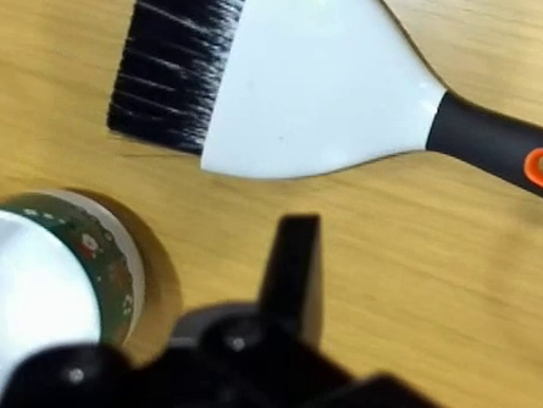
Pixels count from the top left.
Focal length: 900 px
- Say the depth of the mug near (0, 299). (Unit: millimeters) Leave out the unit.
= 590
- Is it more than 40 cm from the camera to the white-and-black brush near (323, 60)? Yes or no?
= yes
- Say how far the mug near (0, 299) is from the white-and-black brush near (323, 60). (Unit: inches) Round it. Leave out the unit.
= 10
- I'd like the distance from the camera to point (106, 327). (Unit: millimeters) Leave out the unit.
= 523
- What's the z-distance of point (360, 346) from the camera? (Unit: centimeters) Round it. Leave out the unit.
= 56
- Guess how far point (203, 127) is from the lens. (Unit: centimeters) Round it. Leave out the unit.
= 55
